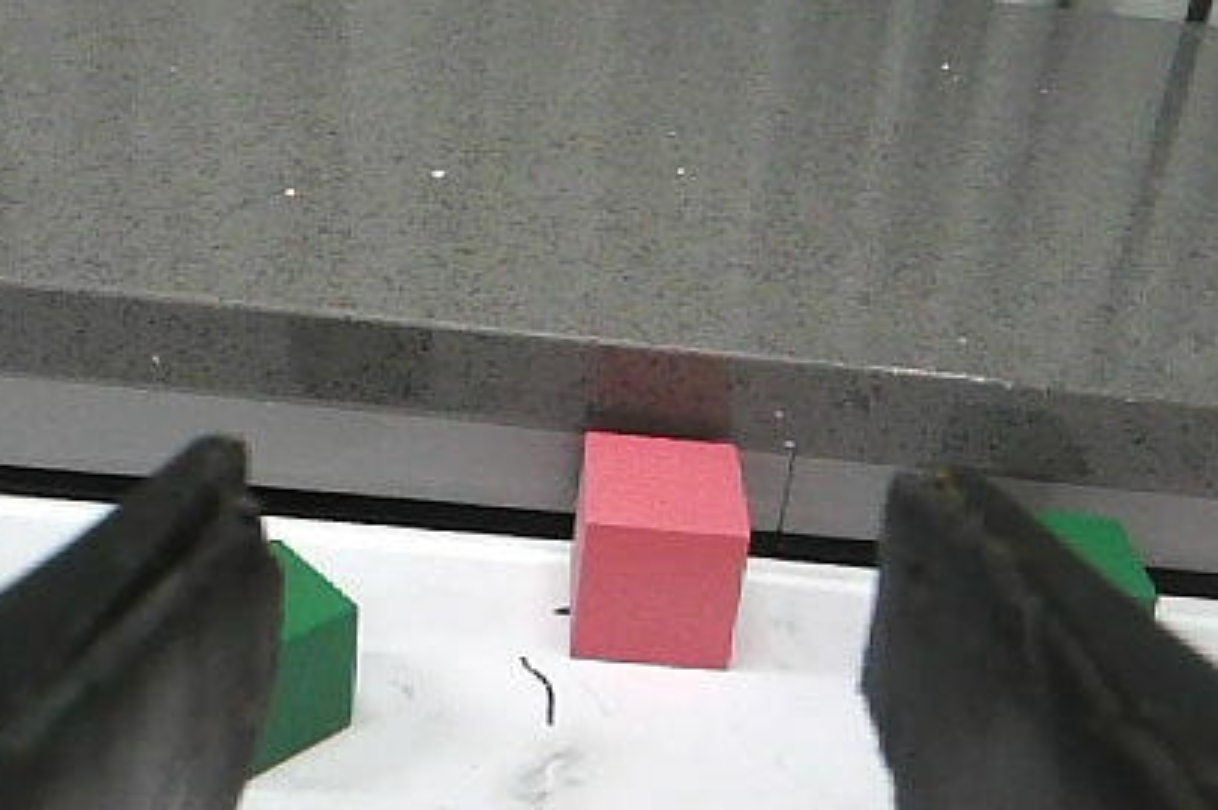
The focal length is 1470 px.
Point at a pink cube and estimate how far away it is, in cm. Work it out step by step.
Location: (661, 550)
Edge pixels: (650, 665), (670, 438)
Apparent size = √((670 − 650)² + (665 − 438)²) = 228 px
Real size ≈ 8.4 cm
Depth = focal length × real size ÷ apparent size = 1470 × 8.4 ÷ 228 = 54.2 cm
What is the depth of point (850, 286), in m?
0.642
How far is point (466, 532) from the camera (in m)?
0.606
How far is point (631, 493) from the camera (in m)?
0.539
